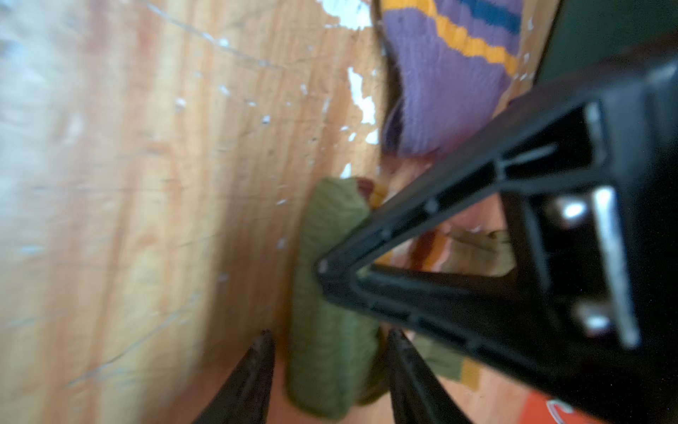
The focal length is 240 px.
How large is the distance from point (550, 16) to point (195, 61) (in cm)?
23.8

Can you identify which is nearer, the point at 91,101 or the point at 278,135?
the point at 91,101

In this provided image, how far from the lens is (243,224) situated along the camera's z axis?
81 millimetres

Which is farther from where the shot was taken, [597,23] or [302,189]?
[597,23]

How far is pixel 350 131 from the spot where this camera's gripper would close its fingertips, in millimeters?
79

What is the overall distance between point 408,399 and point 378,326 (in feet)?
0.119

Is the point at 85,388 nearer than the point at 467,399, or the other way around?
the point at 85,388

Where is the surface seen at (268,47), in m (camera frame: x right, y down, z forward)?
(-0.019, -0.046, 0.073)

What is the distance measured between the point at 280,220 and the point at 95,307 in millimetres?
55

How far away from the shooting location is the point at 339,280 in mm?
79

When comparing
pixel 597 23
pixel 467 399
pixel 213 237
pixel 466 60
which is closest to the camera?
pixel 213 237

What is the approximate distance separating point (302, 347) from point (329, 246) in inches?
1.55

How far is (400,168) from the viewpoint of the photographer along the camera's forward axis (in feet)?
0.388

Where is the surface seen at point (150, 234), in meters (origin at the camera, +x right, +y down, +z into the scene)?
(-0.051, 0.008, 0.067)

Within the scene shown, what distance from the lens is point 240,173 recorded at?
77 millimetres

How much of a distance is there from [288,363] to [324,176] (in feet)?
0.232

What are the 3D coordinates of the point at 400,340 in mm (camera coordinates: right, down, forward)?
(24, 43, 81)

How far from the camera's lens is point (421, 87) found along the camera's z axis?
0.293 feet

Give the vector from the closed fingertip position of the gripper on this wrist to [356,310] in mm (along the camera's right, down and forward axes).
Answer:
(9, -18, -17)

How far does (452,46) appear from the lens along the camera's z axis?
103mm

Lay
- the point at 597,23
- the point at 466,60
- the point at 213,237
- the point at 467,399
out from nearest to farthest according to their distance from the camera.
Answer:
the point at 213,237 → the point at 466,60 → the point at 597,23 → the point at 467,399

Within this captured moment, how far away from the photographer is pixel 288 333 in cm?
10.1

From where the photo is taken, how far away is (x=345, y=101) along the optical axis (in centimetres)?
9.2

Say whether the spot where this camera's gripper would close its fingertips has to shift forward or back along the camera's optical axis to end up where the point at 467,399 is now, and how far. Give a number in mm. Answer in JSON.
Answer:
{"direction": "forward", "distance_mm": 166}

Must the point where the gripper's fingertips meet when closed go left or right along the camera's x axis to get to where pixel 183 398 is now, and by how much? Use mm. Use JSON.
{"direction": "left", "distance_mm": 50}

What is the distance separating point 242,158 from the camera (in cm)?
7.6

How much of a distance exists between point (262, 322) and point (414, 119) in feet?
0.309
